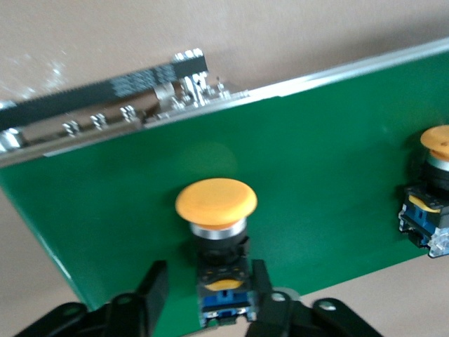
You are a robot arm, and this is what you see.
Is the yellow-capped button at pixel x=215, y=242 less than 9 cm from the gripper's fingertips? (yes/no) yes
